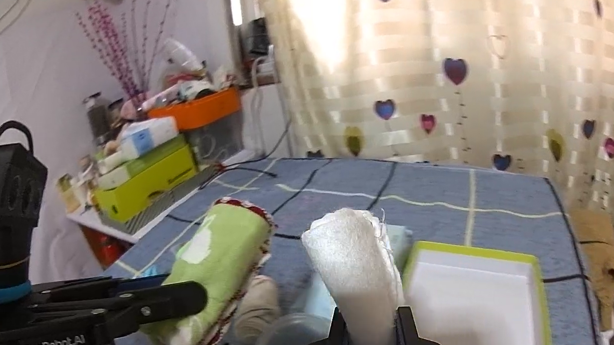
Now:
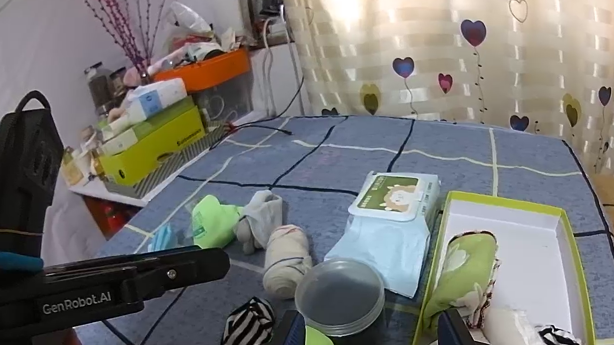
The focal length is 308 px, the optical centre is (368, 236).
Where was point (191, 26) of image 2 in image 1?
[183, 63]
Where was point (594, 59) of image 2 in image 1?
[577, 92]
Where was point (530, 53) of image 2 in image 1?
[512, 90]
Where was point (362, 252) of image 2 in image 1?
[324, 305]
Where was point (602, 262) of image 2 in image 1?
[574, 309]
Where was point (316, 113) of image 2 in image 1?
[302, 155]
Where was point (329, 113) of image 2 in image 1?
[314, 155]
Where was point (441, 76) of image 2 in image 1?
[424, 117]
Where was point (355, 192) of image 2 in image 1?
hidden
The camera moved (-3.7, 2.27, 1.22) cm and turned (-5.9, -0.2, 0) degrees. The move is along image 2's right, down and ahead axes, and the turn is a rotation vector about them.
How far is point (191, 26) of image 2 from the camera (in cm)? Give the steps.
Same point in image 1: (183, 63)
Lens distortion: too large to triangulate
Depth ~ 61.5 cm
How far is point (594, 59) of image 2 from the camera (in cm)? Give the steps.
Same point in image 1: (577, 92)
Lens distortion: too large to triangulate
Depth ~ 43.0 cm
